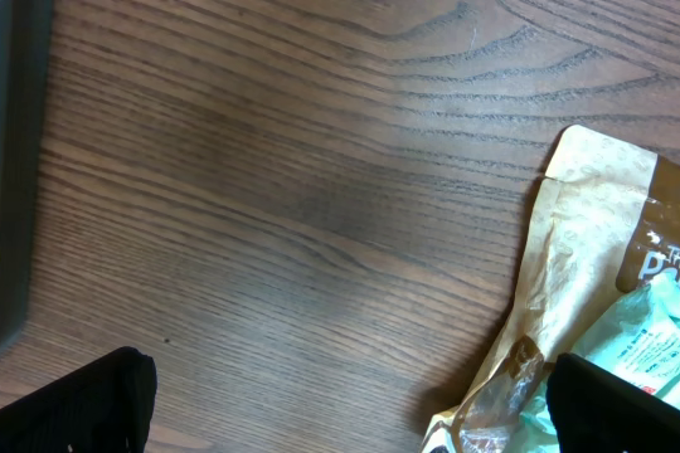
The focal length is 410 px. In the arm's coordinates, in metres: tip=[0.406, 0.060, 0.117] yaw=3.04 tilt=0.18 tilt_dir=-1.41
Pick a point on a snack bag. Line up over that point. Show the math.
Snack bag: at (636, 220)
Going straight down, the gripper lands at: (354, 227)
Gap right in the image ≈ 0.131 m
Gap up in the image ≈ 0.012 m
Image right, in the arm's axes = (cos(yaw), sin(yaw)) = (cos(3.04), sin(3.04)) = (-0.995, 0.101)
Image up, in the arm's axes = (-sin(yaw), cos(yaw)) = (-0.101, -0.995)
Move = gap right * image right + gap up * image up = 0.131 * (-0.995, 0.101) + 0.012 * (-0.101, -0.995) = (-0.132, 0.001) m
Target = tip + move = (0.406, 0.060) + (-0.132, 0.001) = (0.274, 0.061) m
Length of the move = sqrt((-0.132)^2 + 0.001^2) = 0.132 m
Lined up to begin with (within 0.02 m)? 0.132 >= 0.02, so no
